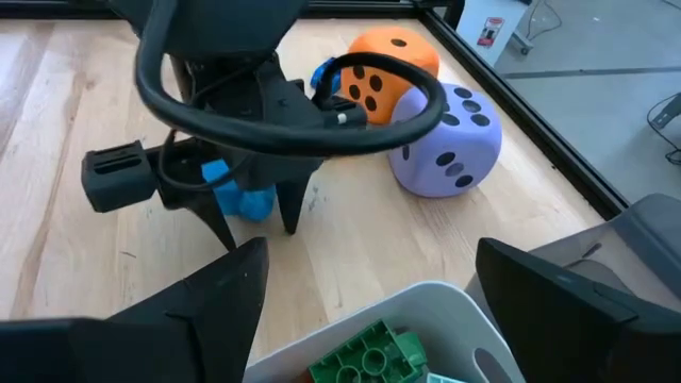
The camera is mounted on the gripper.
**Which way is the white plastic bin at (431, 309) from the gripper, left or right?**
That's right.

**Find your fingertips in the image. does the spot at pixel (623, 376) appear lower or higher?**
In the image, the spot at pixel (623, 376) appears lower than the fingertips.

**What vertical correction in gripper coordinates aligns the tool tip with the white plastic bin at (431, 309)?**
Move 0.074 meters down.

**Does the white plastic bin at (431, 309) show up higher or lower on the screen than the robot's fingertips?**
The white plastic bin at (431, 309) is lower in the image.

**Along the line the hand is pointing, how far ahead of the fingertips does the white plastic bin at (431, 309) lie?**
About 0.064 meters, forward only.

